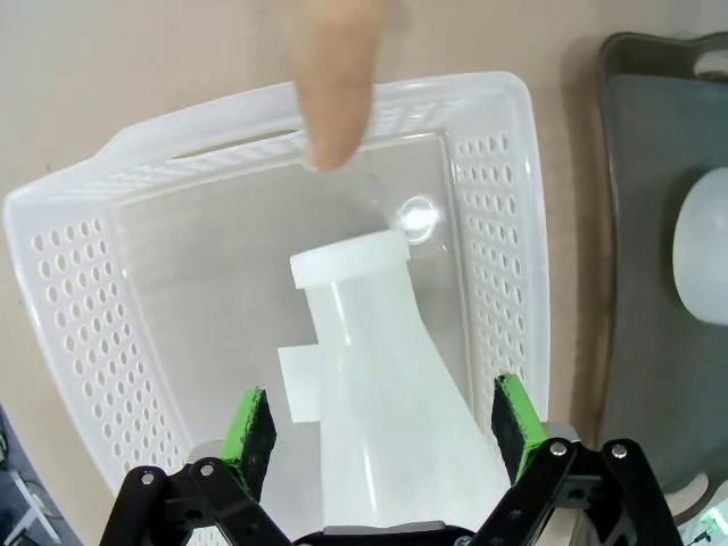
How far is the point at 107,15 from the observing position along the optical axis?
0.543 ft

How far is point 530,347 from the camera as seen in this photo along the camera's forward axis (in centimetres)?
15.5

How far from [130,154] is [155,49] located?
3.97 inches

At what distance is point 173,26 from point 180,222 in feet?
0.348

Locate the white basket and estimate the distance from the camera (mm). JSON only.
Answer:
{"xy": [499, 226], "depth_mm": 164}

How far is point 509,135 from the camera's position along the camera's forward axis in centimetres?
13.5

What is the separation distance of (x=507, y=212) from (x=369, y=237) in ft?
0.211

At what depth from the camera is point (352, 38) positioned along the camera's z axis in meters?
0.181

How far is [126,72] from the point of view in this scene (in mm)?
176

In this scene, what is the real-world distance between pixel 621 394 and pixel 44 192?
0.339 metres

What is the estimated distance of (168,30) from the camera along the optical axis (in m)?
0.172

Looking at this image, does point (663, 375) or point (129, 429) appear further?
point (663, 375)

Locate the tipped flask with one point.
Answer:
(361, 299)

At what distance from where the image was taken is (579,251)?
0.703 feet

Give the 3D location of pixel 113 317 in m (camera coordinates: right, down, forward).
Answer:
(-0.129, 0.020, 0.185)

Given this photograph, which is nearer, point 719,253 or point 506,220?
point 506,220

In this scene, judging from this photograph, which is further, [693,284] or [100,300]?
[693,284]

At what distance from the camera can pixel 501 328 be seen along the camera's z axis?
0.606 feet

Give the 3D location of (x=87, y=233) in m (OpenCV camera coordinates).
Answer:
(-0.135, -0.022, 0.170)
